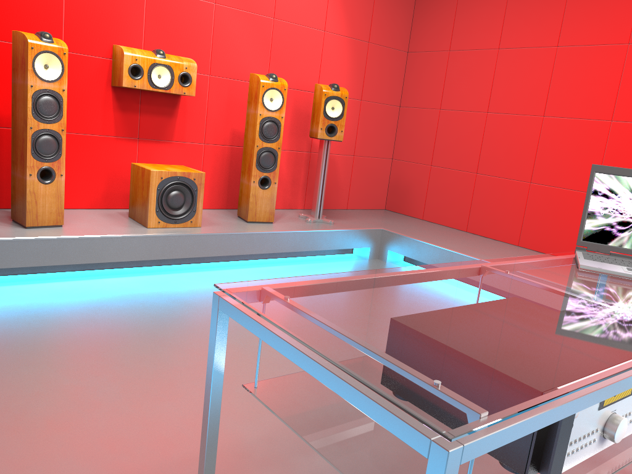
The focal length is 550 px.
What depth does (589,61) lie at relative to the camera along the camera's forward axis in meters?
3.81

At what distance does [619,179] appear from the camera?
1690 millimetres

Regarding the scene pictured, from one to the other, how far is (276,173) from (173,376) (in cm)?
210

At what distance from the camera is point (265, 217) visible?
396 centimetres

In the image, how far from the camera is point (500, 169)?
4.39m

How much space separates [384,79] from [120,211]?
2.66 meters

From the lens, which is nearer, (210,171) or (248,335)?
(248,335)

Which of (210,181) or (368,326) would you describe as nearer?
(368,326)

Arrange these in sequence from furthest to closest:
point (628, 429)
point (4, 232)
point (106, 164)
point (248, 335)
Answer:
point (106, 164), point (4, 232), point (248, 335), point (628, 429)

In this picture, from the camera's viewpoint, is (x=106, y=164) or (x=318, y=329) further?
(x=106, y=164)

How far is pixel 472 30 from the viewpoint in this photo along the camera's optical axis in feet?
15.0

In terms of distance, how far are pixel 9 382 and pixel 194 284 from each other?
1.37 metres

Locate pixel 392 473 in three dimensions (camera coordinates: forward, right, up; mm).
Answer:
(853, 119, -368)

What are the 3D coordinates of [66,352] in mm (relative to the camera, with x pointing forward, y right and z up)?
(2169, -987, -456)

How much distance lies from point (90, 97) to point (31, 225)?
1.02m

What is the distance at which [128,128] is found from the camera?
3751 mm

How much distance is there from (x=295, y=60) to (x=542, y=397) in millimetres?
4094

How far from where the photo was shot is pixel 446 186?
4.82 meters

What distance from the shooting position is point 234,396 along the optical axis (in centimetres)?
198

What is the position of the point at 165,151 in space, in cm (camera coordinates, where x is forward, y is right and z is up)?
(395, -109, 62)

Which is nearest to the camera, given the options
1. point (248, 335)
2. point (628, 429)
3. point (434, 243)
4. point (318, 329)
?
point (318, 329)

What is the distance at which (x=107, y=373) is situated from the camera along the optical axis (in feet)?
6.68

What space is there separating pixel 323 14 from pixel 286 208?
5.33 ft
